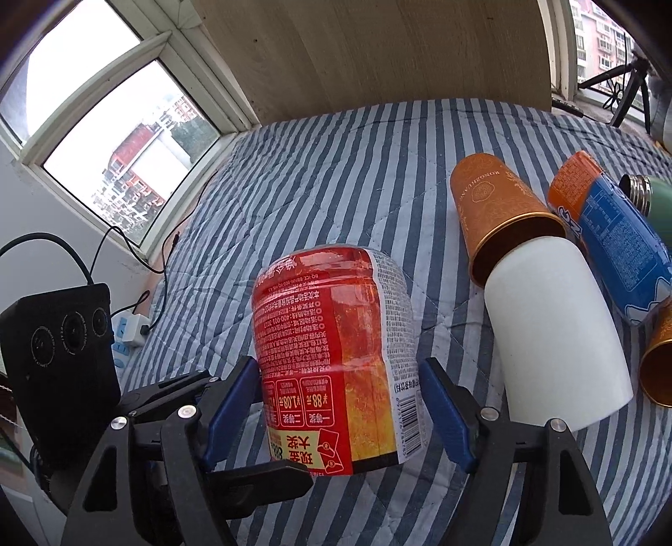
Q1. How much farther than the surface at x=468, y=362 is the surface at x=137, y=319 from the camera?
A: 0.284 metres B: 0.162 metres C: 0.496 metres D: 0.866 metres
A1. B

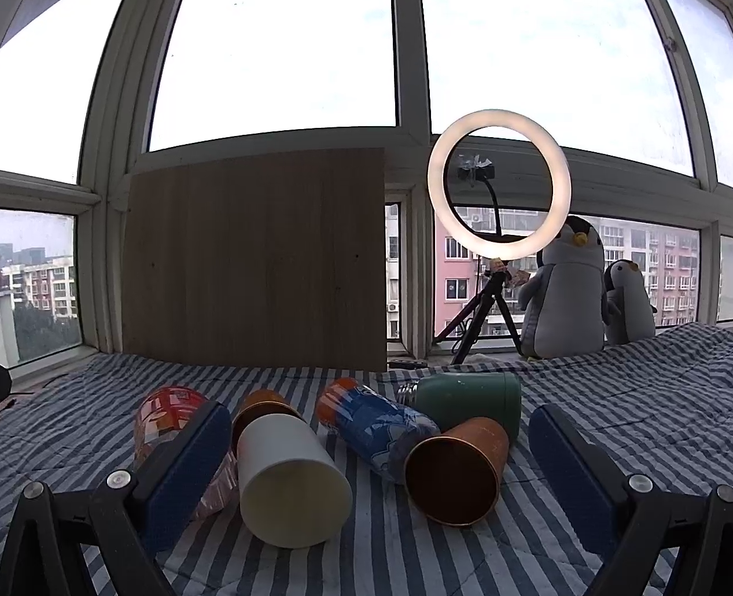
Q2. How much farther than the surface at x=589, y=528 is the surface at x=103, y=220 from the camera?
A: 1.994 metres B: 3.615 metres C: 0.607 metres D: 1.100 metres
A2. C

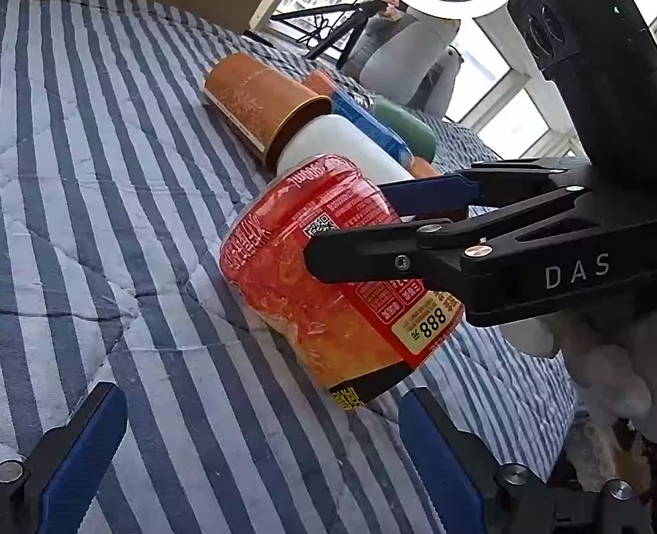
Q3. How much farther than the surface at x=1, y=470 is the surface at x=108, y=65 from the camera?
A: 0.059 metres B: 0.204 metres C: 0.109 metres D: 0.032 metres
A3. B

